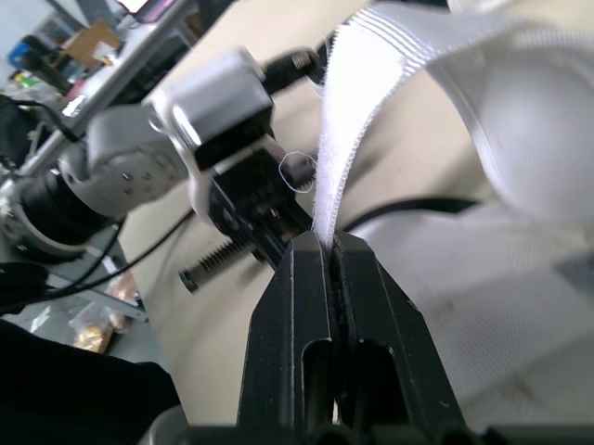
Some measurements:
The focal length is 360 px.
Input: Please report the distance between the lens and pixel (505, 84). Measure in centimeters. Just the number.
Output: 11.0
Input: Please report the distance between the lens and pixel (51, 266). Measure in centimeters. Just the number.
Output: 26.9
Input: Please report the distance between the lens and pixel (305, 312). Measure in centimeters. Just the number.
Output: 6.4
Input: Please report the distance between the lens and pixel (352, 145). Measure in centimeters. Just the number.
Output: 8.5
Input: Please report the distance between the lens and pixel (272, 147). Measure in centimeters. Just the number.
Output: 19.8
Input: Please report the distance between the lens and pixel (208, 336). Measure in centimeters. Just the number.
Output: 26.4
